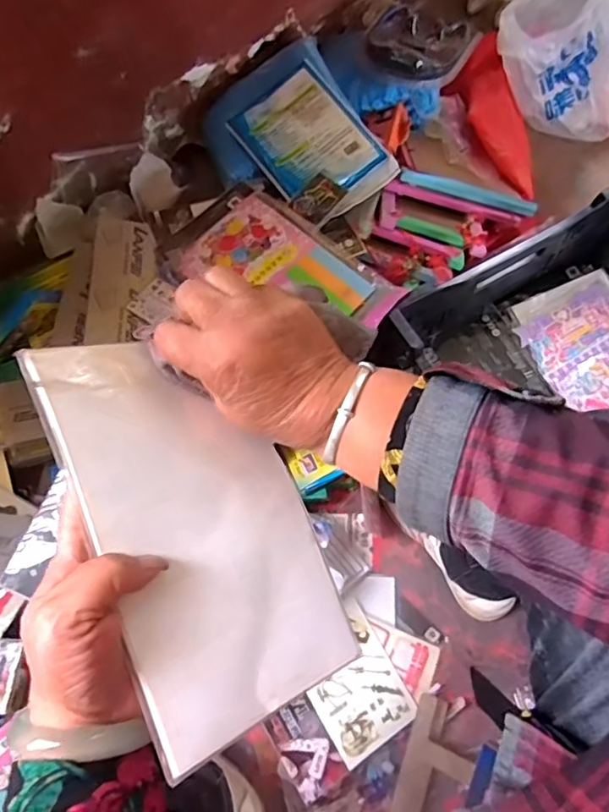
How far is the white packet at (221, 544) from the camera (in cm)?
32.2
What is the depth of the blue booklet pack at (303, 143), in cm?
79.6
